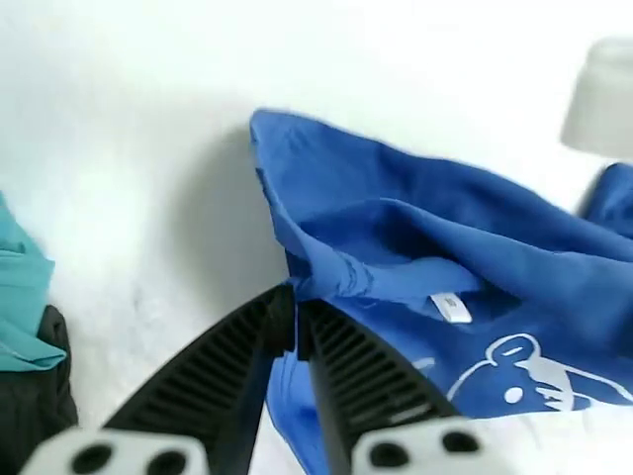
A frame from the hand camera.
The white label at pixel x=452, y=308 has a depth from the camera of twenty-four centimetres.
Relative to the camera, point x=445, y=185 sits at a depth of twenty-six centimetres.
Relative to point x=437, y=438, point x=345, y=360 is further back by three centimetres.
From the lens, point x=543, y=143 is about twenty-seven centimetres away.
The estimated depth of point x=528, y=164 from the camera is twenty-seven centimetres.
